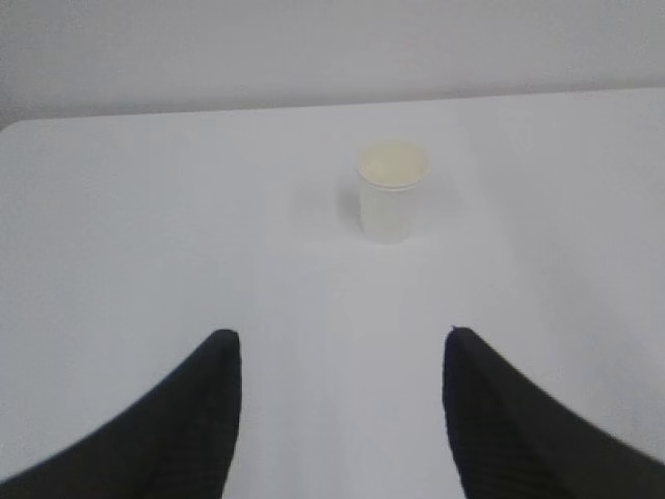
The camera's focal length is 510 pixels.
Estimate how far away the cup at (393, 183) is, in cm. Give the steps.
Actual size ≈ 10.0 cm
Endpoints: (393, 140), (393, 242)
Size in pixels = 242 − 140 = 102 px
Distance from the camera = focal length × actual size / size in pixels = 510 × 10.0 / 102 = 50.0 cm
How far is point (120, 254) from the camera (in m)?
0.505
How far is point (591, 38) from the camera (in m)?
0.678
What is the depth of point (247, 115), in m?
0.676
